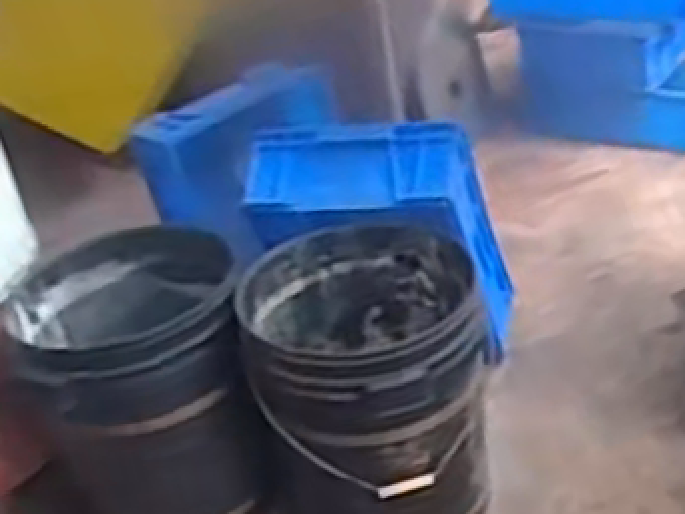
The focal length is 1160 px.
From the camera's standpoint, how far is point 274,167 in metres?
1.934

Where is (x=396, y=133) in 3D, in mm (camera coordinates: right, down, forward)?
(89, -200, 1879)

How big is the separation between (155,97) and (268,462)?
1355mm

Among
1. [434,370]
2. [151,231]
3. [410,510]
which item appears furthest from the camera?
[151,231]

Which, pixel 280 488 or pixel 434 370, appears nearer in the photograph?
pixel 434 370

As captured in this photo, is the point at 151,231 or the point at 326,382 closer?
the point at 326,382

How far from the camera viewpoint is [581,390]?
201.5 cm

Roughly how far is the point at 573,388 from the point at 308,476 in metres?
0.523

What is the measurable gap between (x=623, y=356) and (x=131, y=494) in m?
0.887

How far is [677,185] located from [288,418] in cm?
140.2

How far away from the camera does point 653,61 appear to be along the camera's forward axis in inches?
109.27

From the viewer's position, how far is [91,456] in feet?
5.944

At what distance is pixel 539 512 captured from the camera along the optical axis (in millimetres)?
1836

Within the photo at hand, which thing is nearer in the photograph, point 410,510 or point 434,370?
point 434,370

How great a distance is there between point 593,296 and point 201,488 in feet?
3.005

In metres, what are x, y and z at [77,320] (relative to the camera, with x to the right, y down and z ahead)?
(-0.456, 0.110, 2.056)

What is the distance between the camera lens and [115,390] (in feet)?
5.798

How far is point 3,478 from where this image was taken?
2.007 m

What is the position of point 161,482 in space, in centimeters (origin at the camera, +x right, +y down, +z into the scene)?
(-28.7, 36.2, 188.1)

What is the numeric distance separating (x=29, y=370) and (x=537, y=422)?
0.834 m

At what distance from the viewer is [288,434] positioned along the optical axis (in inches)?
65.46

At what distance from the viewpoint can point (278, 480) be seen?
1830 millimetres

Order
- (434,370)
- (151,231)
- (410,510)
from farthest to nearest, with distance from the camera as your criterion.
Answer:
1. (151,231)
2. (410,510)
3. (434,370)
